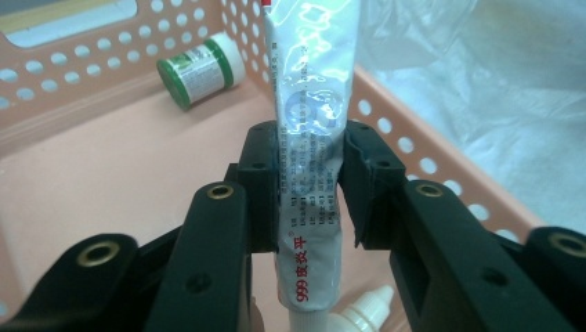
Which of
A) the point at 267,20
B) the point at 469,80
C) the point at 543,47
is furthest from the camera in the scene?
the point at 543,47

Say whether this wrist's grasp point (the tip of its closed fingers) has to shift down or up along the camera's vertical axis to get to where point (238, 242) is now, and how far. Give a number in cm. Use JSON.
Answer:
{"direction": "down", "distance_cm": 2.0}

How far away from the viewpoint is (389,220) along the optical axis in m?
0.08

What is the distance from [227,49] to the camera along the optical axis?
0.22 meters

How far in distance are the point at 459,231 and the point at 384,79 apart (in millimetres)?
235

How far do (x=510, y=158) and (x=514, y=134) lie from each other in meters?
0.03

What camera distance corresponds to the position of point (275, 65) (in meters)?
0.08

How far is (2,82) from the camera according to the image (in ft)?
0.64

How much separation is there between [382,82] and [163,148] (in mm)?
193

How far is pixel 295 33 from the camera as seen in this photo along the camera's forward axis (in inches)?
3.23

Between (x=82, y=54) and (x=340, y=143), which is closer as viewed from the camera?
(x=340, y=143)

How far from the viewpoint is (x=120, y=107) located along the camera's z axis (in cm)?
23.4

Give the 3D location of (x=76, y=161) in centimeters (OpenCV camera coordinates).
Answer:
(-15.1, -0.4, 20.8)

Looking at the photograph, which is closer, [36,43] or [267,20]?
[267,20]

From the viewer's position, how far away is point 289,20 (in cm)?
8.1

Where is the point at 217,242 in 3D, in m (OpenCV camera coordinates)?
(-0.015, 0.015, 0.061)

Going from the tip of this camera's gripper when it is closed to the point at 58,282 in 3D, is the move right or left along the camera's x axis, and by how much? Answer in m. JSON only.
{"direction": "left", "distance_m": 0.047}

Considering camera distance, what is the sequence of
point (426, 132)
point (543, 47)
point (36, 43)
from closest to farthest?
point (426, 132), point (36, 43), point (543, 47)

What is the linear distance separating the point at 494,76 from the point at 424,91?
0.261 ft

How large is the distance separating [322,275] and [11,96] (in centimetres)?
24.2

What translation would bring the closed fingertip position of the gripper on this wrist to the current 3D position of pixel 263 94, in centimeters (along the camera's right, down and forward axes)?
(-3.0, -5.5, 14.2)

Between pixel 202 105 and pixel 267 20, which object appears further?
pixel 202 105

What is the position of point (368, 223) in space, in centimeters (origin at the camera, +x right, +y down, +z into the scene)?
(2.0, 1.6, 8.2)

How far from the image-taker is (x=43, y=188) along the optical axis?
196mm

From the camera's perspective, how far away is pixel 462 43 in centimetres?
30.7

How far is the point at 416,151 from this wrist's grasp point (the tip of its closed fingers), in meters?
0.07

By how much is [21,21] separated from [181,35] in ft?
0.60
